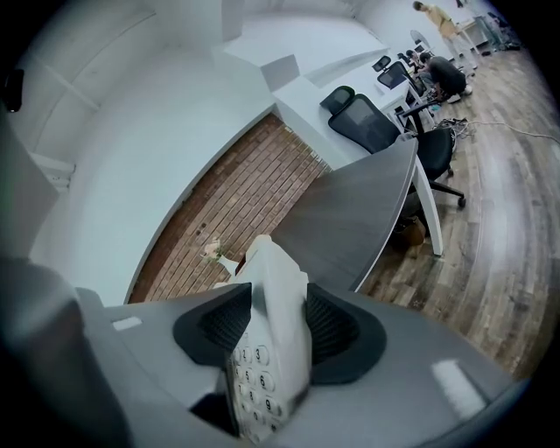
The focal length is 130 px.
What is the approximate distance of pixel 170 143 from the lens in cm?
71.9

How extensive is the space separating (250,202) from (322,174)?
703 millimetres

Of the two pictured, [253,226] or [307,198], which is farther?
[253,226]

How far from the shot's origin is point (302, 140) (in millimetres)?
1095

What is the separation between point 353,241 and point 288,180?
0.86 metres

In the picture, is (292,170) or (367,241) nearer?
(367,241)

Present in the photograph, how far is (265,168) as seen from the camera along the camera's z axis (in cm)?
104.1

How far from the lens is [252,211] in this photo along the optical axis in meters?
1.04

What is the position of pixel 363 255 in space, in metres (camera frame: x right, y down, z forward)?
(0.210, 0.085, 0.287)

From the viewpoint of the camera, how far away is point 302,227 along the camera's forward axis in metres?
0.69

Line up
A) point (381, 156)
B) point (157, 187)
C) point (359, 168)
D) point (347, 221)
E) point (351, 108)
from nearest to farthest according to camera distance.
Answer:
point (347, 221) → point (381, 156) → point (359, 168) → point (157, 187) → point (351, 108)

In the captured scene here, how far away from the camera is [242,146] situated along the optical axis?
98.4 cm

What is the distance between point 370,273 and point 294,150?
1240 mm

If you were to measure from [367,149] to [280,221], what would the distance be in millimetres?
925

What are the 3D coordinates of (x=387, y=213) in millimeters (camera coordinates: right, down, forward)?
(292, -20, 296)

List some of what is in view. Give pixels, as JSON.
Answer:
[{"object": "telephone", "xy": [267, 350]}]

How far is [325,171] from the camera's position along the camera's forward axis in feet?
3.80

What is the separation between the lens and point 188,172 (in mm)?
777
